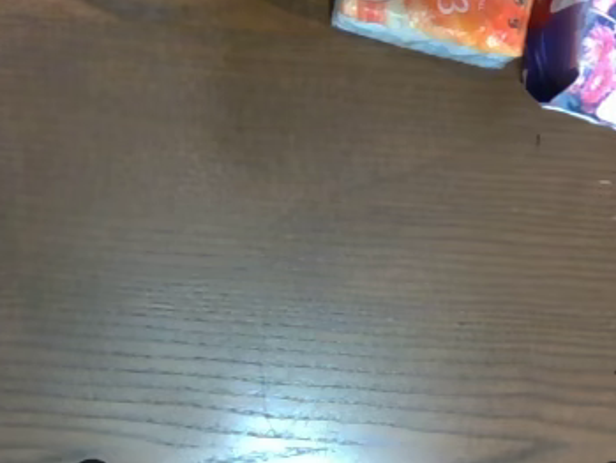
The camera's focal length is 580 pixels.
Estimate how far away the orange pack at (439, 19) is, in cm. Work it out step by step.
Actual size ~ 7.2 cm
Edges: (334, 19), (526, 19)
Size in the image = 526 - 334 = 192 px
Depth = focal length * actual size / size in the image = 580 * 7.2 / 192 = 21.8 cm
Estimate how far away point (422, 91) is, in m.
0.244
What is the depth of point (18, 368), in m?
0.246
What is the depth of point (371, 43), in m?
0.237
